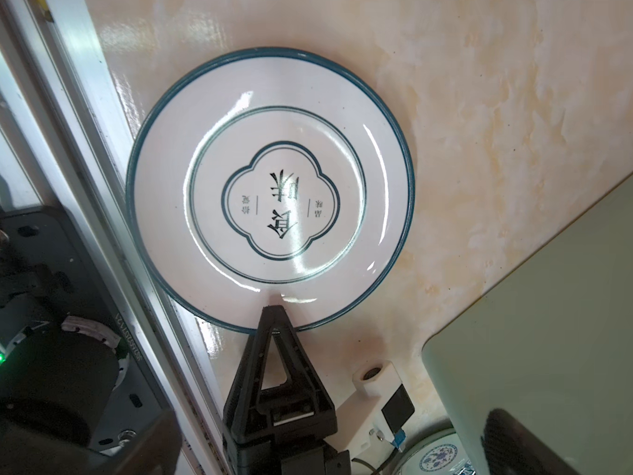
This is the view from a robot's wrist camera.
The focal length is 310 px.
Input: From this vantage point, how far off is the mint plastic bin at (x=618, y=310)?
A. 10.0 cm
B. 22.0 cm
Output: B. 22.0 cm
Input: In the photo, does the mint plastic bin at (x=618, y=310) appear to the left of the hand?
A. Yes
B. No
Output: B. No
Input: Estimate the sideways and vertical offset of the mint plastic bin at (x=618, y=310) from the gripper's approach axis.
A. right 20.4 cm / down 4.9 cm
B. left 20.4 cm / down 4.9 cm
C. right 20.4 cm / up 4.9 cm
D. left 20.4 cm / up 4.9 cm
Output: A. right 20.4 cm / down 4.9 cm
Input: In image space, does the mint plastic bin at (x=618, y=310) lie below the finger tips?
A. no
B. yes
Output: A. no
